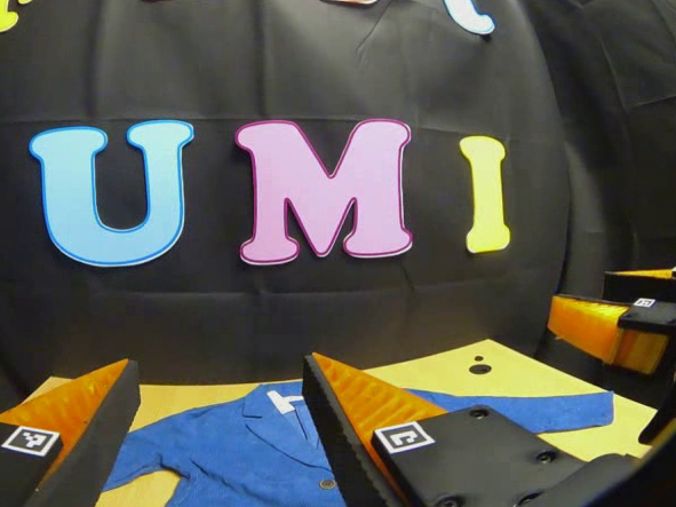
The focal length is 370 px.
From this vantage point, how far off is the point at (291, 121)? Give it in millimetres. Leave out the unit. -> 664
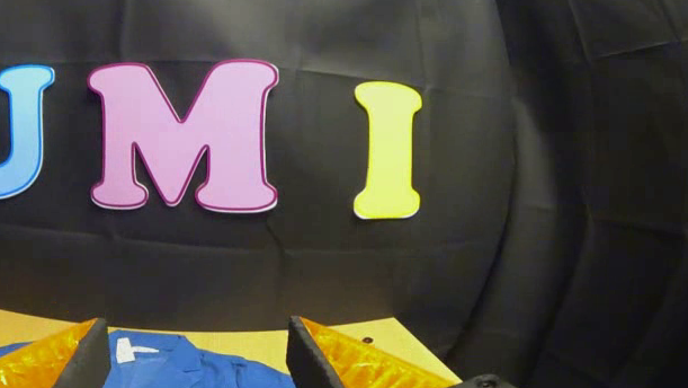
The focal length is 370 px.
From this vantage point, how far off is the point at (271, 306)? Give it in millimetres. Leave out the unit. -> 727
